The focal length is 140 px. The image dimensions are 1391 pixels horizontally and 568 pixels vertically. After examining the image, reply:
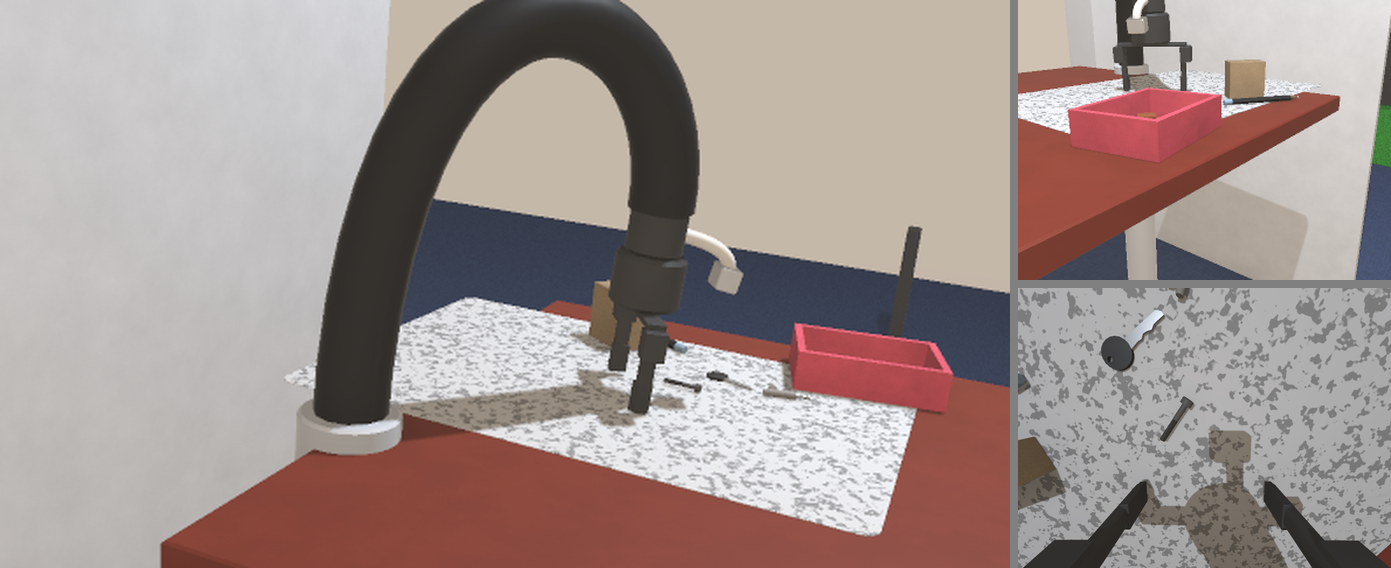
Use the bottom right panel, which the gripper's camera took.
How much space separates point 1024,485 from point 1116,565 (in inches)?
4.82

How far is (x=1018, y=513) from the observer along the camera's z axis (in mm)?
139

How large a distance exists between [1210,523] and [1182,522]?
2.7 cm

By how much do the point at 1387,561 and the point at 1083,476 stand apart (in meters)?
0.31

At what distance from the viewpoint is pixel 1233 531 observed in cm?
13.7

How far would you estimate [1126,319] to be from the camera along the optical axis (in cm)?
10.0

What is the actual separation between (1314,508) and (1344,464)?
4.8 cm

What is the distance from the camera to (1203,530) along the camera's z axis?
137mm

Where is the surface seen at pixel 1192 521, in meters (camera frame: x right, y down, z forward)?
(-0.012, 0.092, 0.136)

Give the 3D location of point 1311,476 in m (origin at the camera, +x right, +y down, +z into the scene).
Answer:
(0.094, 0.042, 0.122)

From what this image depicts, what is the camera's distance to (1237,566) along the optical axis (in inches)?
5.76

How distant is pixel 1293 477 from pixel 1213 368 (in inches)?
4.57

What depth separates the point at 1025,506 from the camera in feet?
0.45

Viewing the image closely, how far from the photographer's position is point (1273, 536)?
0.450 feet

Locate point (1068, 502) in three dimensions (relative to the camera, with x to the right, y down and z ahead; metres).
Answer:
(-0.132, 0.073, 0.135)

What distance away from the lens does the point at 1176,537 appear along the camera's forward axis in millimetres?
140

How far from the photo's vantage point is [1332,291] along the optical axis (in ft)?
0.31
